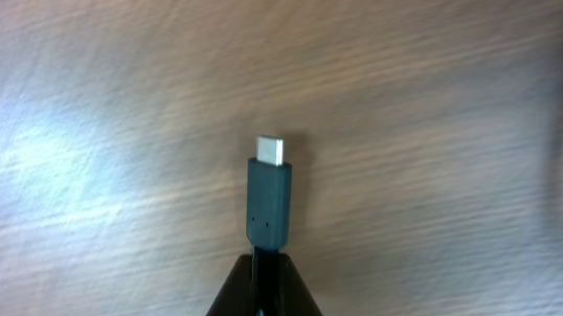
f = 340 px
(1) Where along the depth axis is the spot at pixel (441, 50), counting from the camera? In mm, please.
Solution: around 93 mm
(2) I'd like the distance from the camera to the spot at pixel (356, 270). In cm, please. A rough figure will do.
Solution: around 10 cm
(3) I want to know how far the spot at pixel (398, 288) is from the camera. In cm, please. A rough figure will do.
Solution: around 10 cm
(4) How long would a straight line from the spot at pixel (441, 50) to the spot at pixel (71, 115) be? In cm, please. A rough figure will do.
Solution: around 11 cm
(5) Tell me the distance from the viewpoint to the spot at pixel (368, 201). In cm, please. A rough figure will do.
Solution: around 10 cm
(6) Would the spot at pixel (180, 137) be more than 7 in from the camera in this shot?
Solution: no
